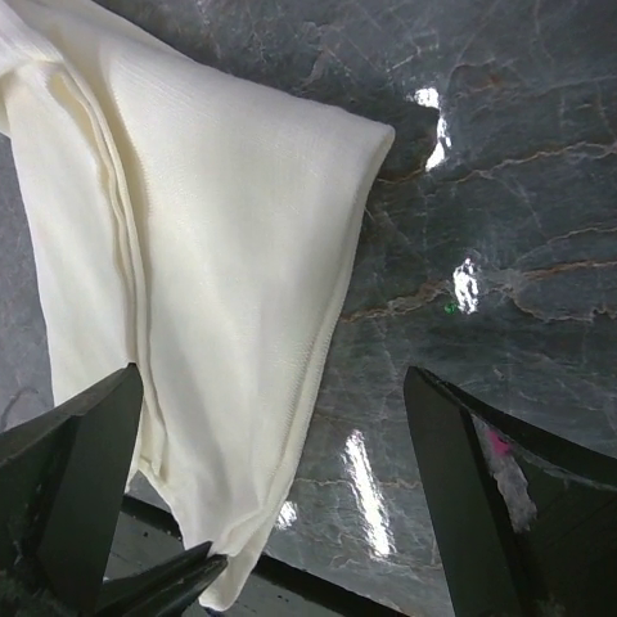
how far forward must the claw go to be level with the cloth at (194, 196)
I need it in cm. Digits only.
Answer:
5.4
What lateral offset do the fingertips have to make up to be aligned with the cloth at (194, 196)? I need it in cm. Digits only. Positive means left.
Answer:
2.5
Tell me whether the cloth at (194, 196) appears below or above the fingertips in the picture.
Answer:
above
